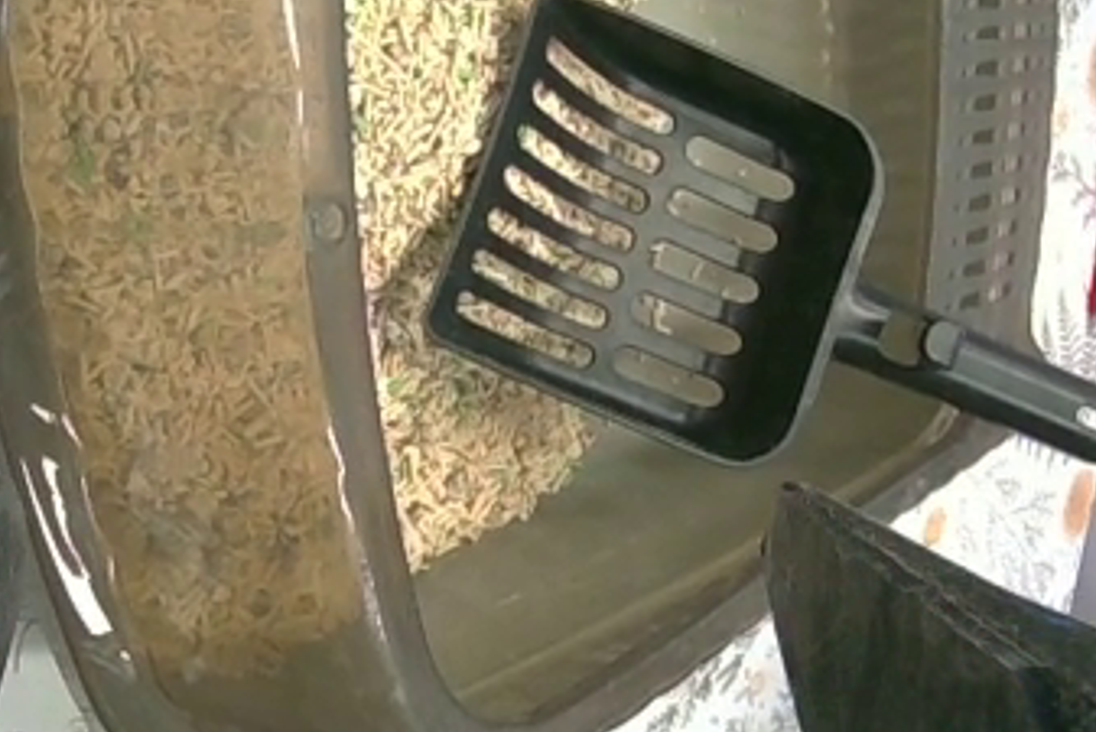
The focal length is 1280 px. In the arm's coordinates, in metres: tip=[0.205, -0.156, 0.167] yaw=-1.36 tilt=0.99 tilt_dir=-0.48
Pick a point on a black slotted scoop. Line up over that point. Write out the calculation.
Black slotted scoop: pixel (668, 219)
Where the gripper would land: (100, 426)
Error right in the picture ≈ 0.202 m
Error up in the picture ≈ 0.021 m
Picture right, in the arm's axes = (cos(yaw), sin(yaw)) = (cos(-1.36), sin(-1.36)) = (0.209, -0.978)
Picture up, in the arm's axes = (-sin(yaw), cos(yaw)) = (0.978, 0.209)
Move = error right · picture right + error up · picture up = 0.202 · (0.209, -0.978) + 0.021 · (0.978, 0.209) = (0.063, -0.193) m
Target = tip + move = (0.205, -0.156) + (0.063, -0.193) = (0.268, -0.349) m
Distance to move = √(0.063² + (-0.193)²) = 0.203 m
Lined up to begin with (within 0.02 m)? 0.203 ≥ 0.02, so no
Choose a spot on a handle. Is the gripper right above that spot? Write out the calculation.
Handle: pixel (964, 369)
Where the gripper would land: (100, 426)
Error right in the picture ≈ 0.257 m
Error up in the picture ≈ -0.019 m, ignoring height (the point only appears above the landing spot because of the viewpoint)
Picture right, in the arm's axes = (cos(yaw), sin(yaw)) = (cos(-1.36), sin(-1.36)) = (0.209, -0.978)
Picture up, in the arm's axes = (-sin(yaw), cos(yaw)) = (0.978, 0.209)
Move = error right · picture right + error up · picture up = 0.257 · (0.209, -0.978) + (-0.019) · (0.978, 0.209) = (0.035, -0.255) m
Target = tip + move = (0.205, -0.156) + (0.035, -0.255) = (0.240, -0.411) m
Distance to move = √(0.035² + (-0.255)²) = 0.257 m
Lined up (within 0.02 m)? 0.257 ≥ 0.02, so no
